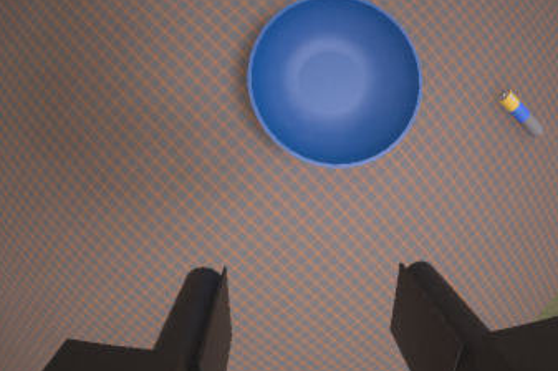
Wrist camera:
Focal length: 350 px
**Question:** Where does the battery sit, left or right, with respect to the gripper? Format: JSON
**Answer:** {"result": "right"}

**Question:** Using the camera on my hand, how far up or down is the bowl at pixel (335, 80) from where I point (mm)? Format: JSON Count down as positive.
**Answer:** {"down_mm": -75}

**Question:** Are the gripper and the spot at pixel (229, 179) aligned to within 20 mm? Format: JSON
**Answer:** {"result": false}

